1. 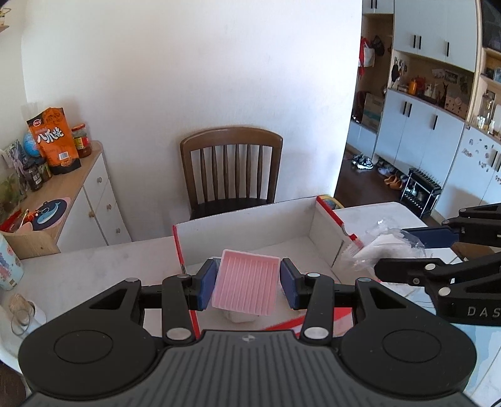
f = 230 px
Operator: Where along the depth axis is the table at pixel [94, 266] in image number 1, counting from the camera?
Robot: 40.9 centimeters.
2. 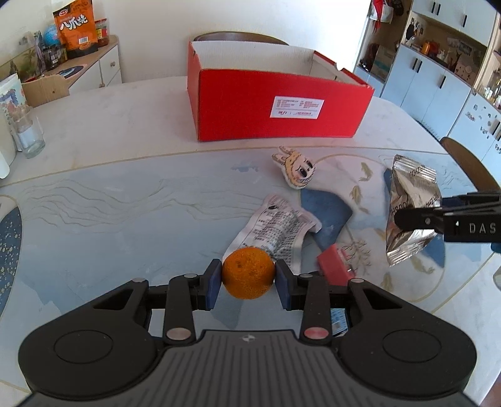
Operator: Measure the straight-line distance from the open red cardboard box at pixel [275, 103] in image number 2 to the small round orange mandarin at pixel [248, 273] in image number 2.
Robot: 24.2 centimeters.
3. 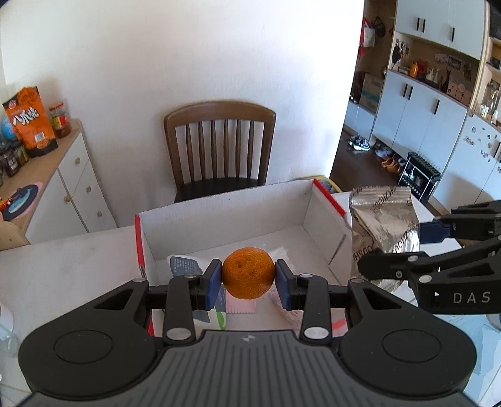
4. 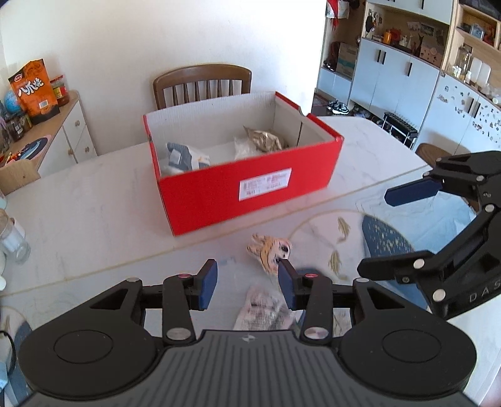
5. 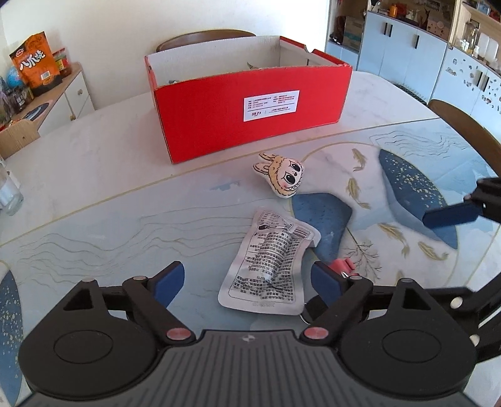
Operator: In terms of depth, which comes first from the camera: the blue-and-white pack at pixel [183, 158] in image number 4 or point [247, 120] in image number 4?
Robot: The blue-and-white pack at pixel [183, 158] in image number 4.
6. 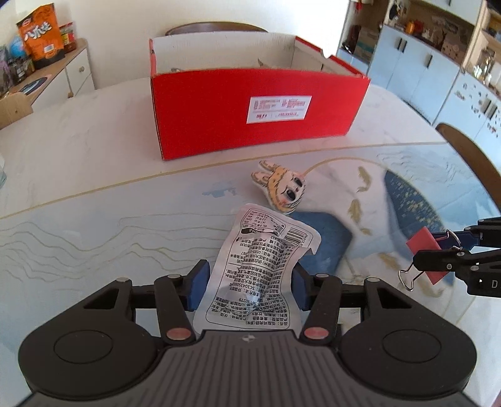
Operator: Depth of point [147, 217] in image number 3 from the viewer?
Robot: 29.4 centimeters.
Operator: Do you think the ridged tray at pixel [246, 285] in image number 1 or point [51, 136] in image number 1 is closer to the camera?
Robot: The ridged tray at pixel [246, 285] in image number 1.
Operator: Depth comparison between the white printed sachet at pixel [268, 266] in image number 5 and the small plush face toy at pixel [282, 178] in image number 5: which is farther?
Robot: The small plush face toy.
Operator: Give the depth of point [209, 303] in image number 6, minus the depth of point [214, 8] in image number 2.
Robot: -63.4 centimeters.
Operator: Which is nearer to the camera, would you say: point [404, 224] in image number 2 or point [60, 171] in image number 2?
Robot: Point [404, 224] in image number 2.
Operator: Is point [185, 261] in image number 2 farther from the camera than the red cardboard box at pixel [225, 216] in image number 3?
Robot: No.
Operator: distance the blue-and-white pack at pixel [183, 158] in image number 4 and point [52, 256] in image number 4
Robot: 28.2 centimeters.
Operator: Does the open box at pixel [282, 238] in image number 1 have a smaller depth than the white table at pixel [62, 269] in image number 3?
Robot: No.
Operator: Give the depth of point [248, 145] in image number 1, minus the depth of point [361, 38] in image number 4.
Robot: -76.1 centimeters.
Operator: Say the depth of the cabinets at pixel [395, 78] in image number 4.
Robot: 167.0 centimeters.
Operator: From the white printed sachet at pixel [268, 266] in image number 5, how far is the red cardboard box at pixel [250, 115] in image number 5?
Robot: 18.7 centimeters.
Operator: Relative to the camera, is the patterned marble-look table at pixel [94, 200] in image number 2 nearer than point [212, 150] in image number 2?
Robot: Yes.
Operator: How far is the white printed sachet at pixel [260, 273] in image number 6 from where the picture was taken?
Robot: 13.7 centimeters.
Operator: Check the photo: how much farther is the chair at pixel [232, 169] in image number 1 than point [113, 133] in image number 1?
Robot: 24.4 centimeters.
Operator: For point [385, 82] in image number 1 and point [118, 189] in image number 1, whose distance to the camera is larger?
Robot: Point [385, 82] in image number 1.
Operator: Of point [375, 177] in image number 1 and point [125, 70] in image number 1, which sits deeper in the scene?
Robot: Point [375, 177] in image number 1.
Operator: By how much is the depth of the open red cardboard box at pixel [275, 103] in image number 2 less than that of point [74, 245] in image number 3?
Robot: 6.7 centimeters.
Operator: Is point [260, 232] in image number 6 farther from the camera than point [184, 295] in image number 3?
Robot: Yes.
